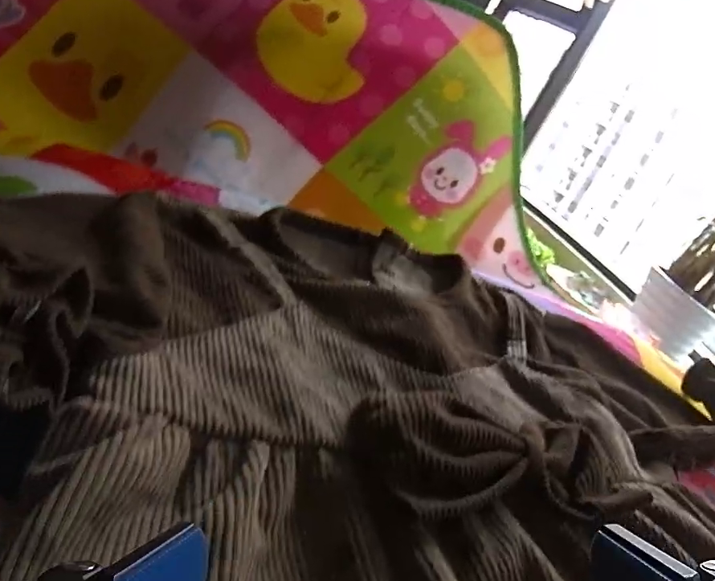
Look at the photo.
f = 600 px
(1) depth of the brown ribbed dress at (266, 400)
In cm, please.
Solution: 22.2 cm.
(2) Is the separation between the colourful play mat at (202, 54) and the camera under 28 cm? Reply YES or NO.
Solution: NO.
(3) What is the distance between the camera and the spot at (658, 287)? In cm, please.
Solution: 175.9 cm.
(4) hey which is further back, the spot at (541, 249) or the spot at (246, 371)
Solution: The spot at (541, 249).
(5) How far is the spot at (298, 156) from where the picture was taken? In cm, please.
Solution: 60.4 cm.
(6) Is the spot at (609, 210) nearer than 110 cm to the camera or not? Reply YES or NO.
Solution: NO.
